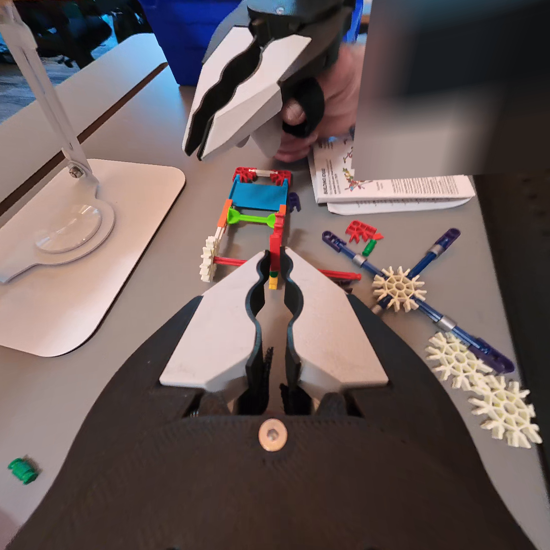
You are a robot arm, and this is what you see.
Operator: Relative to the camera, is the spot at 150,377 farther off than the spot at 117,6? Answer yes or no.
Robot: No
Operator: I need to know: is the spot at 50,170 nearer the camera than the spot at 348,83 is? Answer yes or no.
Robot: No
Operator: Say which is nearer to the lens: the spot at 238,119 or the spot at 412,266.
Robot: The spot at 238,119
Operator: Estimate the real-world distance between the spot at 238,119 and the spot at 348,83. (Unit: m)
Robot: Approximately 0.114 metres
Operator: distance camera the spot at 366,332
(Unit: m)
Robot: Approximately 0.078 metres
